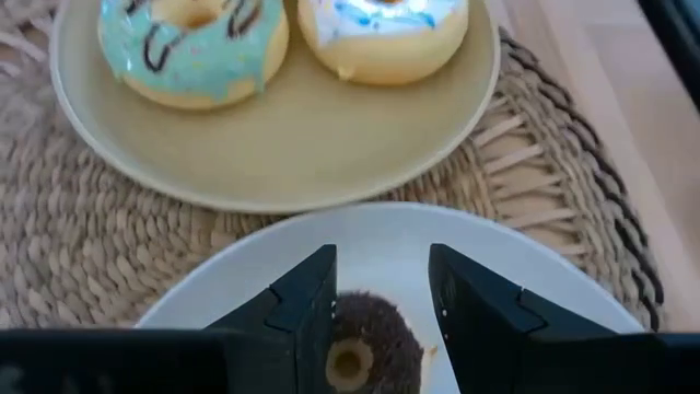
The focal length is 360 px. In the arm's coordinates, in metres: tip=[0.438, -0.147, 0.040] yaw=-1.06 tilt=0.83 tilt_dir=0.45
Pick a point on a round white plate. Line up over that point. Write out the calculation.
Round white plate: at (525, 274)
Spot straight below the gripper: (377, 282)
Error right in the picture ≈ 0.053 m
Error up in the picture ≈ 0.001 m
Picture right, in the arm's axes = (cos(yaw), sin(yaw)) = (cos(-1.06), sin(-1.06)) = (0.489, -0.872)
Picture up, in the arm's axes = (-sin(yaw), cos(yaw)) = (0.872, 0.489)
Move = error right × picture right + error up × picture up = 0.053 × (0.489, -0.872) + 0.001 × (0.872, 0.489) = (0.027, -0.046) m
Target = tip + move = (0.438, -0.147) + (0.027, -0.046) = (0.465, -0.193) m
Length of the move = √(0.027² + (-0.046)²) = 0.053 m
Lined up to begin with (within 0.02 m)? 0.053 ≥ 0.02, so no
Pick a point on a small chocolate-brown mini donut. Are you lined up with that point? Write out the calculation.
Small chocolate-brown mini donut: at (366, 348)
Spot straight below the gripper: (377, 282)
Error right in the picture ≈ -0.005 m
Error up in the picture ≈ -0.023 m
Picture right, in the arm's axes = (cos(yaw), sin(yaw)) = (cos(-1.06), sin(-1.06)) = (0.489, -0.872)
Picture up, in the arm's axes = (-sin(yaw), cos(yaw)) = (0.872, 0.489)
Move = error right × picture right + error up × picture up = -0.005 × (0.489, -0.872) + (-0.023) × (0.872, 0.489) = (-0.023, -0.007) m
Target = tip + move = (0.438, -0.147) + (-0.023, -0.007) = (0.415, -0.154) m
Length of the move = √((-0.023)² + (-0.007)²) = 0.024 m
Lined up (within 0.02 m)? 0.024 ≥ 0.02, so no
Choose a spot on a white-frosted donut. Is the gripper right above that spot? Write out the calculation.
White-frosted donut: at (383, 33)
Spot straight below the gripper: (377, 282)
Error right in the picture ≈ 0.003 m
Error up in the picture ≈ 0.099 m
Picture right, in the arm's axes = (cos(yaw), sin(yaw)) = (cos(-1.06), sin(-1.06)) = (0.489, -0.872)
Picture up, in the arm's axes = (-sin(yaw), cos(yaw)) = (0.872, 0.489)
Move = error right × picture right + error up × picture up = 0.003 × (0.489, -0.872) + 0.099 × (0.872, 0.489) = (0.088, 0.046) m
Target = tip + move = (0.438, -0.147) + (0.088, 0.046) = (0.526, -0.101) m
Length of the move = √(0.088² + 0.046²) = 0.099 m
Lined up (within 0.02 m)? 0.099 ≥ 0.02, so no
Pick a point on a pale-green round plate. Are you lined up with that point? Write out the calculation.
Pale-green round plate: at (284, 153)
Spot straight below the gripper: (377, 282)
Error right in the picture ≈ -0.038 m
Error up in the picture ≈ 0.058 m
Picture right, in the arm's axes = (cos(yaw), sin(yaw)) = (cos(-1.06), sin(-1.06)) = (0.489, -0.872)
Picture up, in the arm's axes = (-sin(yaw), cos(yaw)) = (0.872, 0.489)
Move = error right × picture right + error up × picture up = -0.038 × (0.489, -0.872) + 0.058 × (0.872, 0.489) = (0.032, 0.061) m
Target = tip + move = (0.438, -0.147) + (0.032, 0.061) = (0.470, -0.086) m
Length of the move = √(0.032² + 0.061²) = 0.069 m
Lined up (within 0.02 m)? 0.069 ≥ 0.02, so no
